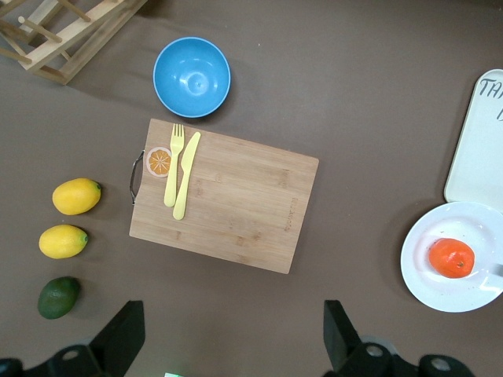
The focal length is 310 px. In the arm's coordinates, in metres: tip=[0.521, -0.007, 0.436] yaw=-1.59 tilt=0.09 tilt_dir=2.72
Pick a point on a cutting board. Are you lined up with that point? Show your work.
Cutting board: at (250, 188)
Where the gripper would land: (256, 186)
Offset right in the image ~ -0.012 m
Offset up in the image ~ -0.003 m
Image right, in the arm's axes = (cos(yaw), sin(yaw)) = (cos(-1.59), sin(-1.59)) = (-0.019, -1.000)
Image up, in the arm's axes = (-sin(yaw), cos(yaw)) = (1.000, -0.019)
Move = offset right * image right + offset up * image up = -0.012 * (-0.019, -1.000) + (-0.003) * (1.000, -0.019) = (-0.003, 0.012) m
New position = tip + move = (0.521, -0.007) + (-0.003, 0.012) = (0.518, 0.005) m
Length of the move = sqrt((-0.003)**2 + 0.012**2) = 0.012 m
Lined up (within 0.02 m)? 0.012 < 0.02, so yes
